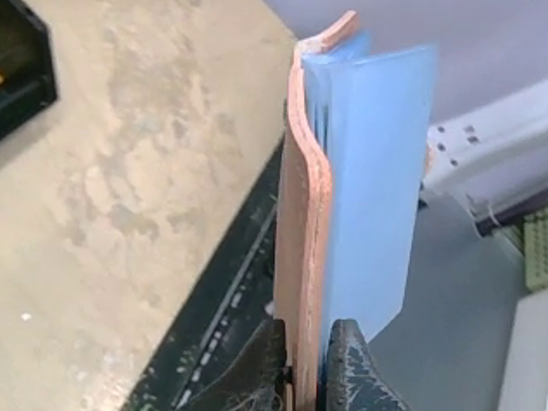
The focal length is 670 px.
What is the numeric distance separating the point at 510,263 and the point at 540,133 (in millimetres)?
488

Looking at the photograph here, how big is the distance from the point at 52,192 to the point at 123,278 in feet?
0.29

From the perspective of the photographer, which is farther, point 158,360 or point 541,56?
point 541,56

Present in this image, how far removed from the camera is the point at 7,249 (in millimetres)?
516

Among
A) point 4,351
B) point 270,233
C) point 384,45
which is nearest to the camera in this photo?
point 4,351

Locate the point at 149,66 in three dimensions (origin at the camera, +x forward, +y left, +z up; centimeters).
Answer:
(69.1, 12.2, 13.8)

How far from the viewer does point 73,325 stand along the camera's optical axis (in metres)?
0.52

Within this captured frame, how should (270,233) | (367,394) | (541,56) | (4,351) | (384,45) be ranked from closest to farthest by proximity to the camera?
(367,394) < (4,351) < (270,233) < (541,56) < (384,45)

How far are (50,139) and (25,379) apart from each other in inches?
7.88

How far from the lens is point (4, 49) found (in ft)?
1.80

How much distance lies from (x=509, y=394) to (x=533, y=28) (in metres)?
0.46

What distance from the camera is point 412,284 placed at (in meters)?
0.82

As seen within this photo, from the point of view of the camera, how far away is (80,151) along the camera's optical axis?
59.4cm

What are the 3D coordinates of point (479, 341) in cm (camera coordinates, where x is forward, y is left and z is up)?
(86.5, -27.3, -18.0)

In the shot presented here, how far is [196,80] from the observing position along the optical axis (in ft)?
2.38

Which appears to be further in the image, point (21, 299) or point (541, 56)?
point (541, 56)

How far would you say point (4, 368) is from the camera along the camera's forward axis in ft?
1.57

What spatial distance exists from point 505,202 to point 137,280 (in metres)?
0.61

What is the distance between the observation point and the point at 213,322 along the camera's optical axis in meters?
0.61

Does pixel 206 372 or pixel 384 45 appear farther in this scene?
pixel 384 45

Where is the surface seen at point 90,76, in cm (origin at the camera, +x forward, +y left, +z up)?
(63.6, 16.5, 11.7)

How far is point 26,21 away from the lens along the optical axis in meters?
0.52

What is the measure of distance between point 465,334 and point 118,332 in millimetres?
484
